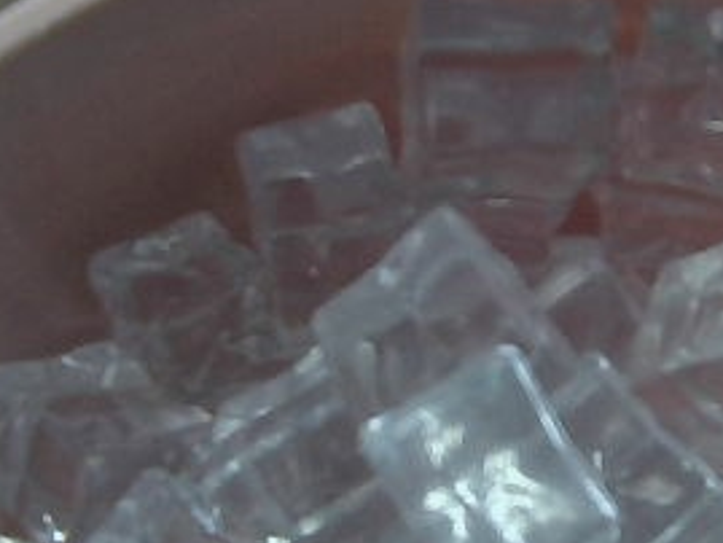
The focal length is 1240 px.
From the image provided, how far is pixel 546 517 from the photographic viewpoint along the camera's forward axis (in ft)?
0.494

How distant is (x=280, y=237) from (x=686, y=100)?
5.8cm

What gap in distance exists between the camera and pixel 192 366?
0.176m

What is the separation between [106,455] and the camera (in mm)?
176

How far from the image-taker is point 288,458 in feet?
0.555

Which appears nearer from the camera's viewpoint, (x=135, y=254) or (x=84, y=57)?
(x=84, y=57)

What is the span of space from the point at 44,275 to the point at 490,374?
0.061m

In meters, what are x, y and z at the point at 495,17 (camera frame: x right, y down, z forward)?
(0.016, -0.030, 0.146)

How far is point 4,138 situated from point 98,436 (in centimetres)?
5.4

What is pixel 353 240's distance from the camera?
167 millimetres

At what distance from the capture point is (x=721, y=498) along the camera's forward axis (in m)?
0.155

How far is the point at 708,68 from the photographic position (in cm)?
14.2

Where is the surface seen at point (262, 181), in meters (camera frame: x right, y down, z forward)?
(-0.013, -0.012, 0.172)

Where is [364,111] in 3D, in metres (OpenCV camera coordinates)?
(0.000, -0.021, 0.168)

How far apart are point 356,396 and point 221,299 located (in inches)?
0.97

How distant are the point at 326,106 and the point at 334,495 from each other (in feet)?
0.171

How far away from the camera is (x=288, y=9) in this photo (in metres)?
0.139

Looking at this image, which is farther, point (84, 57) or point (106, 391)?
point (106, 391)

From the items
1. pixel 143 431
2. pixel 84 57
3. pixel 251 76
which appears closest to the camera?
pixel 84 57

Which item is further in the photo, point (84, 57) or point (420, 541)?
point (420, 541)

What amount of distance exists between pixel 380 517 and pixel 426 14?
66 millimetres

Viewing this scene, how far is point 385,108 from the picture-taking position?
6.61 inches

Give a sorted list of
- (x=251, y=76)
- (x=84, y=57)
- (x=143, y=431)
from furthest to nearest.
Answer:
(x=143, y=431) → (x=251, y=76) → (x=84, y=57)
